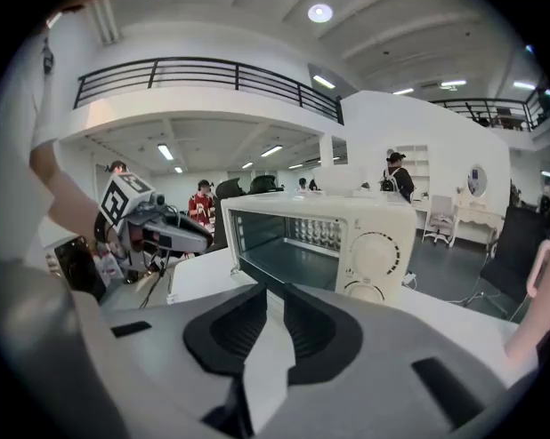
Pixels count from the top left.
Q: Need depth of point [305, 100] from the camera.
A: 2730 millimeters
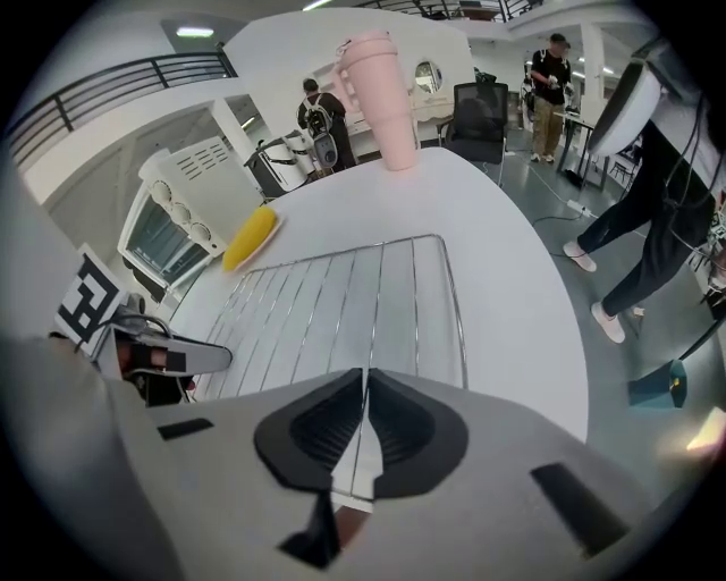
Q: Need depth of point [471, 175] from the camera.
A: 216 millimeters
